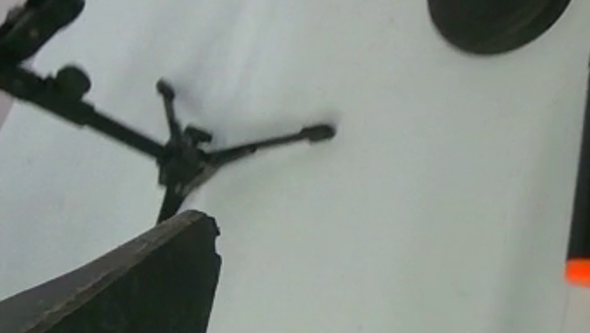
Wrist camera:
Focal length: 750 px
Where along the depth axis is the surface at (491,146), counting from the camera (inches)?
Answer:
17.8 inches
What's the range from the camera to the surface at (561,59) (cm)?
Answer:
44.2 centimeters
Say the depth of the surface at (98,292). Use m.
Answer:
0.105 meters
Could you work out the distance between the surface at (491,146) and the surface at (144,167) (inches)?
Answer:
13.1 inches
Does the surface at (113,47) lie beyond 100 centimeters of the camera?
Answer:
No
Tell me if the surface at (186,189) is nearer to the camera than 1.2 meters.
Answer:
Yes
